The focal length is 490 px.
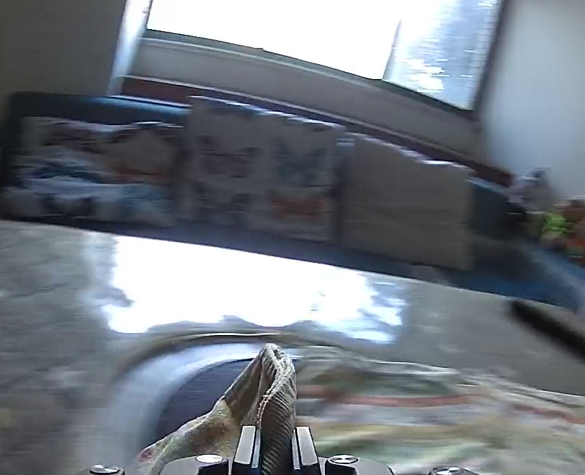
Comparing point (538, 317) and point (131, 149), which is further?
point (131, 149)

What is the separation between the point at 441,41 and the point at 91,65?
207.3cm

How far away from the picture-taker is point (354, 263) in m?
1.74

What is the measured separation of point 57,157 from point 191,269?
129.9cm

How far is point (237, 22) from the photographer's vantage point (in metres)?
2.52

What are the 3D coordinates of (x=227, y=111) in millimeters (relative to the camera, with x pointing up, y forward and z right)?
(477, 1753, -237)

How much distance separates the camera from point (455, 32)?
9.059 ft

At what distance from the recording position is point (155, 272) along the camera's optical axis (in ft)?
1.62

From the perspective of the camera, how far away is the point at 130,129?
1674 millimetres

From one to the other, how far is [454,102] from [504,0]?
83.9 centimetres

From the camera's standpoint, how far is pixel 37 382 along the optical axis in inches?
11.32

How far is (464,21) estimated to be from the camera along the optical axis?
108.00 inches

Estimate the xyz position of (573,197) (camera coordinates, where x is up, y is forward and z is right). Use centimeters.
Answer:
(24.7, 205.5, 135.3)

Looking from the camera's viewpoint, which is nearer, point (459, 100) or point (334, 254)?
point (334, 254)

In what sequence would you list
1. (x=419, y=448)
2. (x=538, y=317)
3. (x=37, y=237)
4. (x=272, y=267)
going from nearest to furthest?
(x=419, y=448) < (x=37, y=237) < (x=272, y=267) < (x=538, y=317)

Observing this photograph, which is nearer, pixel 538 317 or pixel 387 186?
pixel 538 317

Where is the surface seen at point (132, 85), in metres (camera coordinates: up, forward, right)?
(0.688, 1.964, -0.682)

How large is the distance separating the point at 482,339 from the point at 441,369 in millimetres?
135

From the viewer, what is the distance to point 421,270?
1.85 meters

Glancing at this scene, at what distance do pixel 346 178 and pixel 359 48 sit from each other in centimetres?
120.2

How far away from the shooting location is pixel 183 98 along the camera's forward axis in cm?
203.6

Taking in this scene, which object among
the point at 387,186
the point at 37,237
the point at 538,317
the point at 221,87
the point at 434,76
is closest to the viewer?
the point at 37,237

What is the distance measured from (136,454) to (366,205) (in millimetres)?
1723
